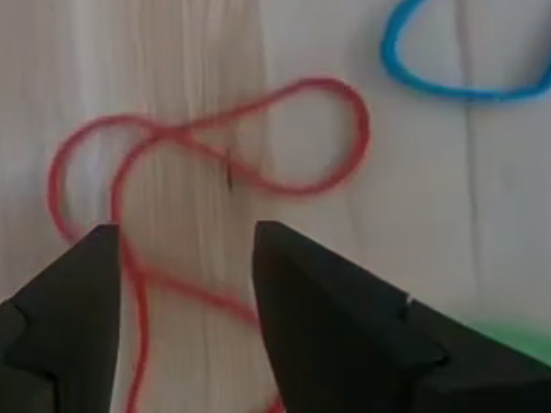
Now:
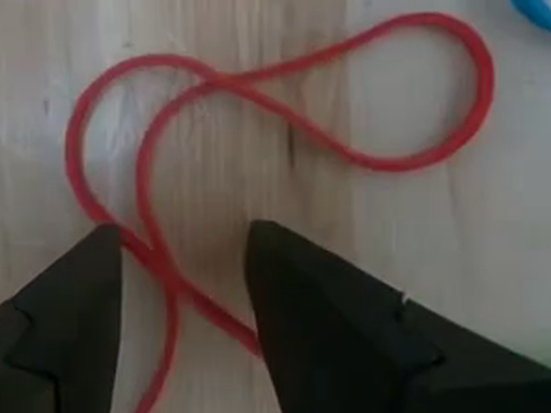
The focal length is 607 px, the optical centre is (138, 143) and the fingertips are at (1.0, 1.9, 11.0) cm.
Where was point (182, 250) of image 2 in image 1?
[149, 260]
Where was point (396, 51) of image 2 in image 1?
[302, 105]
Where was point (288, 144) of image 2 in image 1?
[227, 177]
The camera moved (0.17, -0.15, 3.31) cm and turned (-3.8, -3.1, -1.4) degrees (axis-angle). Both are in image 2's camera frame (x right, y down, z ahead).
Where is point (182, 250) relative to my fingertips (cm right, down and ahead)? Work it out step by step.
Same point in image 1: (149, 260)
Lens distortion: small
With the camera's turn undone = (149, 260) rotated by (3.8, 3.1, 1.4) degrees = (179, 220)
Disparity in y = 220 − 250 = -30 px
Pixels from centre = 220 − 143 = 77 px
Depth = (focal length × move down − pixels from centre × move ahead) / disparity = (607 × (-0.15) − 77 × 3.31) / (-30) = (-91.05 − 254.87) / (-30) = -345.92 / (-30) = 11.5 cm
Right of the camera = (x − centre x) × depth / focal length = (182 − 138) × 11.5 / 607 = 0.8 cm
Down from the camera = (y − centre y) × depth / focal length = (250 − 143) × 11.5 / 607 = 2.0 cm
Offset = (right, down, depth) − fingertips = (0.8, 2.0, 11.5) − (1.0, 1.9, 11.0) = (-0.2, 0.1, 0.5) cm
Between the fingers? yes
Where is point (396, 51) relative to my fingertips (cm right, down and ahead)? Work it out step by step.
Same point in image 1: (302, 105)
Lens distortion: small
With the camera's turn undone = (302, 105) rotated by (3.8, 3.1, 1.4) degrees = (340, 68)
Disparity in x = 340 − 396 = -56 px
Pixels from centre = 340 − 138 = 202 px
Depth = (focal length × move right − pixels from centre × move ahead) / disparity = (607 × 0.17 − 202 × 3.31) / (-56) = (103.19 − 668.62) / (-56) = -565.43 / (-56) = 10.1 cm
Right of the camera = (x − centre x) × depth / focal length = (396 − 138) × 10.1 / 607 = 4.3 cm
Down from the camera = (y − centre y) × depth / focal length = (51 − 143) × 10.1 / 607 = -1.5 cm
Offset = (right, down, depth) − fingertips = (4.3, -1.5, 10.1) − (1.0, 1.9, 11.0) = (3.3, -3.4, -0.9) cm
Between the fingers? no
